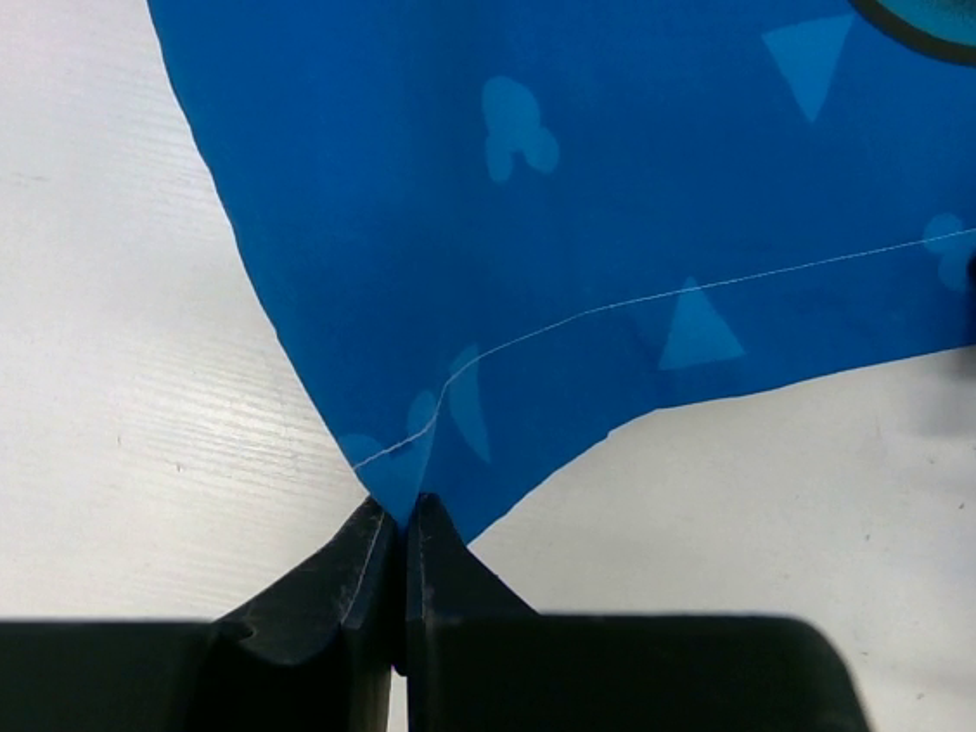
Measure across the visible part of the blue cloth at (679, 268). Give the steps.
True size ≈ 26.3 cm
Endpoints: (246, 268), (964, 268)
Size in pixels = 964 - 246 = 718 px
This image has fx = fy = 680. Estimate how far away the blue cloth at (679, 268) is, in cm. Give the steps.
Distance from the camera = focal length · true size / size in pixels = 680 · 26.3 / 718 = 24.9 cm
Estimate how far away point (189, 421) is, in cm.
25.4
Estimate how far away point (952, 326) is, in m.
0.253
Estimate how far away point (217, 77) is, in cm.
21.7
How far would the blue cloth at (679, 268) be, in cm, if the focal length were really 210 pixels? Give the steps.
Distance from the camera = focal length · true size / size in pixels = 210 · 26.3 / 718 = 7.7 cm
